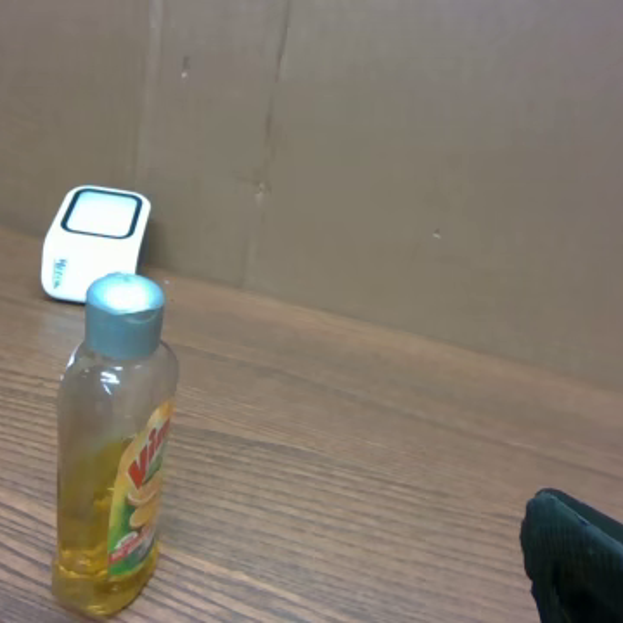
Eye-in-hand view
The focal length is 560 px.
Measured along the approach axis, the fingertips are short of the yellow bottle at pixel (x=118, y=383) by 12 centimetres.
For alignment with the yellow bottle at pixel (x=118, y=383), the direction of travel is left.
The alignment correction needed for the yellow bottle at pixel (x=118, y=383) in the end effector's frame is 5 centimetres to the left and 5 centimetres down.
